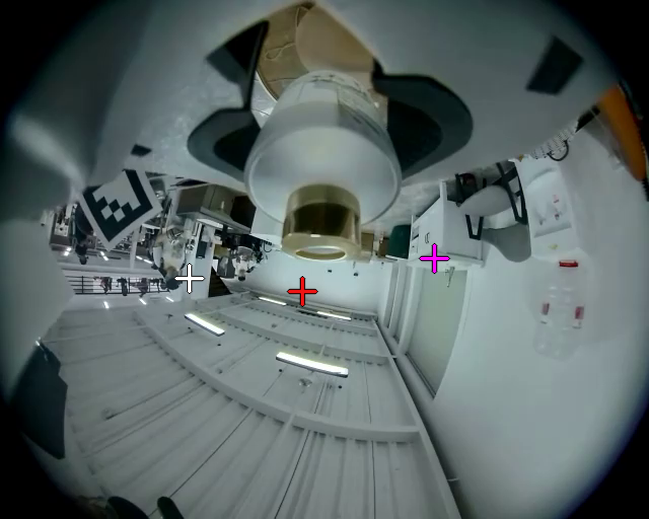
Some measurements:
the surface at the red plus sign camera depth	5.50 m
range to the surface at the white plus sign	3.71 m
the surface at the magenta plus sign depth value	1.31 m
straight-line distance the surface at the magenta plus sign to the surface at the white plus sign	5.67 m
